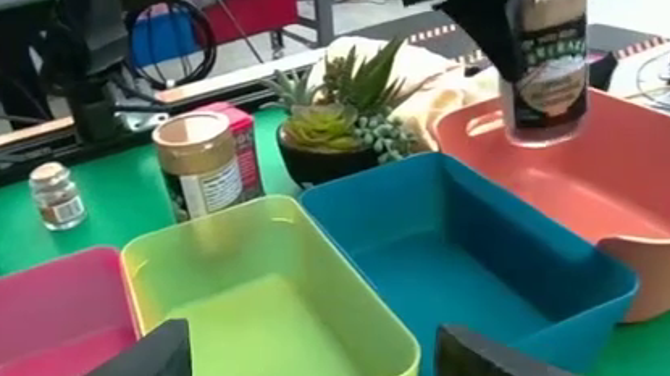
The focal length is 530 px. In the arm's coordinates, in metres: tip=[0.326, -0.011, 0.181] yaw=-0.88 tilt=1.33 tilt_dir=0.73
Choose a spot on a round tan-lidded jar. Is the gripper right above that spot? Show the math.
Round tan-lidded jar: at (548, 57)
Going straight down, the gripper lands: below the picture
Gap right in the picture ~ 0.174 m
Gap up in the picture ~ 0.290 m
Picture right, in the arm's axes = (cos(yaw), sin(yaw)) = (cos(-0.88), sin(-0.88)) = (0.637, -0.771)
Picture up, in the arm's axes = (-sin(yaw), cos(yaw)) = (0.771, 0.637)
Move = gap right * picture right + gap up * picture up = 0.174 * (0.637, -0.771) + 0.290 * (0.771, 0.637) = (0.334, 0.051) m
New position = tip + move = (0.326, -0.011) + (0.334, 0.051) = (0.660, 0.040) m
Distance to move = sqrt(0.334**2 + 0.051**2) = 0.338 m
Lined up (within 0.02 m)? 0.338 >= 0.02, so no
